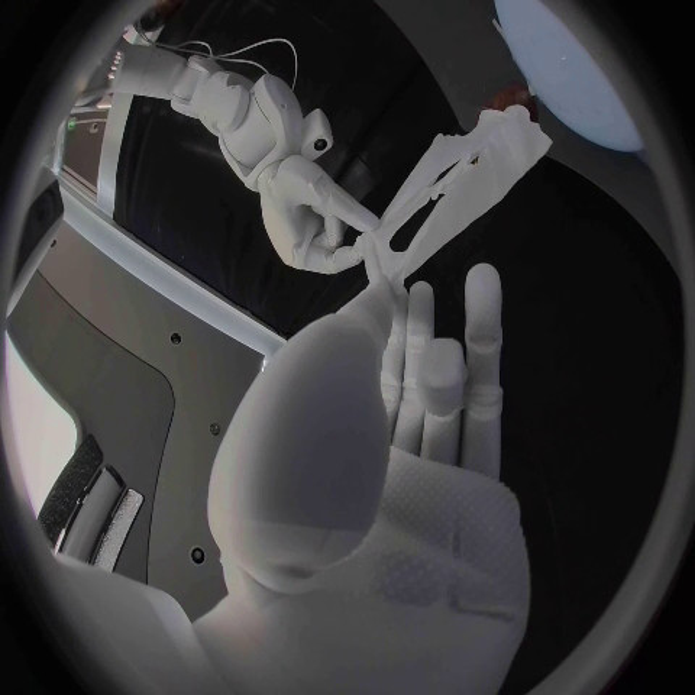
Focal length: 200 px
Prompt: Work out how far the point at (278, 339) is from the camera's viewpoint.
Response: 139 cm.

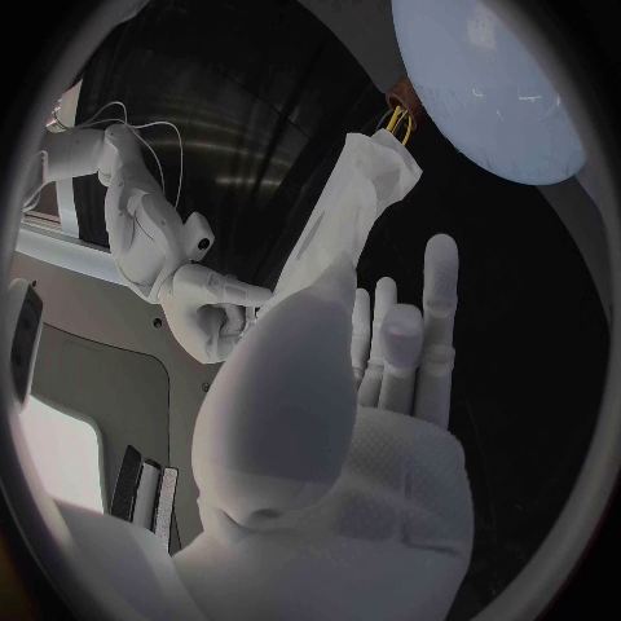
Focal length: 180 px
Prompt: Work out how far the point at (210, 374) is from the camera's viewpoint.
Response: 111 cm.

